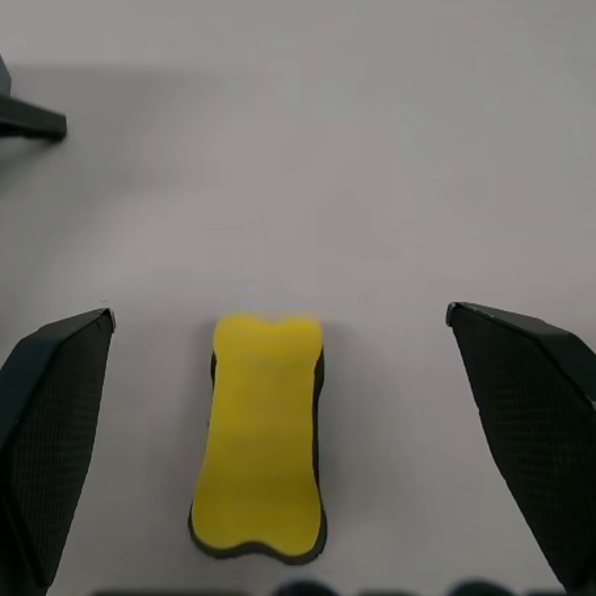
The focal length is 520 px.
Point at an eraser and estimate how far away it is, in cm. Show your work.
Position in the image: (261, 432)
Endpoints: (256, 553), (267, 319)
Apparent size = sqrt((267 - 256)^2 + (553 - 319)^2) = 234 px
True size: about 6.6 cm
Distance from the camera = focal length * true size / apparent size = 520 * 6.6 / 234 = 14.7 cm
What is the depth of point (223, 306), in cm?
18.6
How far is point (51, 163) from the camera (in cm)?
22.8
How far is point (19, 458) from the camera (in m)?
0.062
